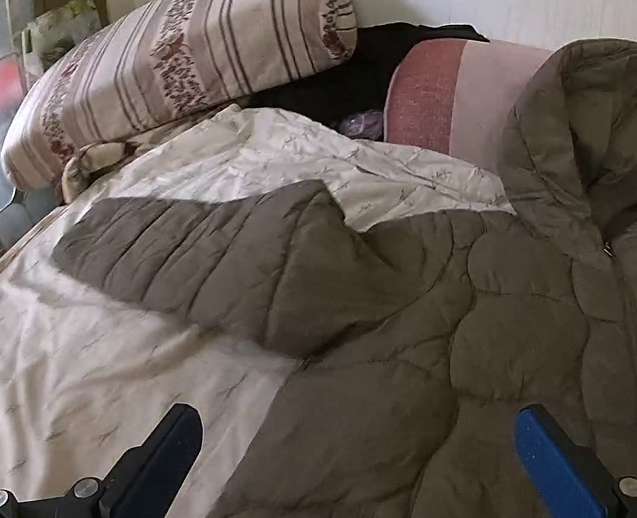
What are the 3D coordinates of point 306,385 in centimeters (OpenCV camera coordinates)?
(-0.8, 7.6, 21.5)

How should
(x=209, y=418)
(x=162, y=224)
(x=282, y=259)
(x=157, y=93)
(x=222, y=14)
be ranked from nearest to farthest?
(x=209, y=418)
(x=282, y=259)
(x=162, y=224)
(x=222, y=14)
(x=157, y=93)

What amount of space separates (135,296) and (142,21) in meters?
0.570

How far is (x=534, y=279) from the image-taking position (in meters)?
0.272

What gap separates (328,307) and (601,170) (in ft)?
1.089

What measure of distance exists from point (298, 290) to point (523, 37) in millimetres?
668

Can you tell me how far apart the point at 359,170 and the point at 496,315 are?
0.959 feet

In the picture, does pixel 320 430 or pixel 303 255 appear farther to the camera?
pixel 303 255

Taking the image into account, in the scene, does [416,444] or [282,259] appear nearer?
[416,444]

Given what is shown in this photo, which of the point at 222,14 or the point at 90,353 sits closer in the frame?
the point at 90,353

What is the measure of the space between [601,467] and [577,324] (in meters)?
0.221

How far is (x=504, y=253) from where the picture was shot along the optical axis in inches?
11.79

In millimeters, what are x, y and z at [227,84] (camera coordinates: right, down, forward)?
(-147, -275, 525)

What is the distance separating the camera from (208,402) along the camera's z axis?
0.791 feet

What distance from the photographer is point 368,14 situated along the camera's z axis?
64.8cm

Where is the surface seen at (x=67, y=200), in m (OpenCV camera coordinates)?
(-0.441, -0.114, 0.534)

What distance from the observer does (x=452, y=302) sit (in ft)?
0.860

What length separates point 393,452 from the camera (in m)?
0.175

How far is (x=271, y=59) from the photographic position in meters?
0.498

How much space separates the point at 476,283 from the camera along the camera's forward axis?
27.5 cm

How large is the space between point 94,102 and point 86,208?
0.193 meters

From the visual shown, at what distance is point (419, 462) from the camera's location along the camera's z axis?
16.8cm

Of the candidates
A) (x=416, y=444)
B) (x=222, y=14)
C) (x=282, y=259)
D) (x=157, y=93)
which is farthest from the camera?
(x=157, y=93)
